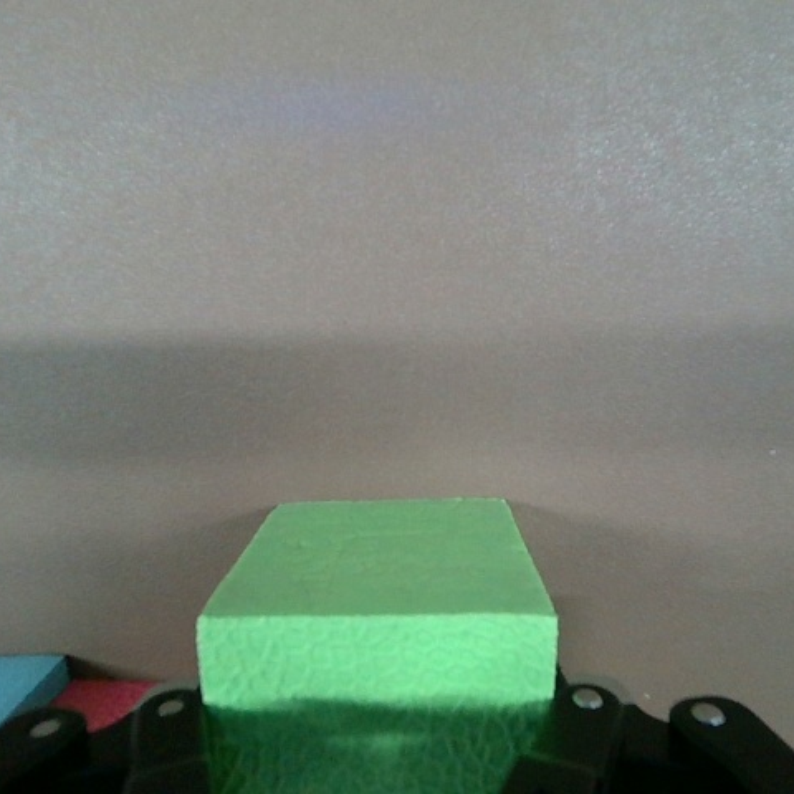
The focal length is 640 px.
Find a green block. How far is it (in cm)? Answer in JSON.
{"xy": [377, 636], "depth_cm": 10.9}
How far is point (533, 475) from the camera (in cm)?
16.5
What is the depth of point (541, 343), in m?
0.158
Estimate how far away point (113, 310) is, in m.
0.157
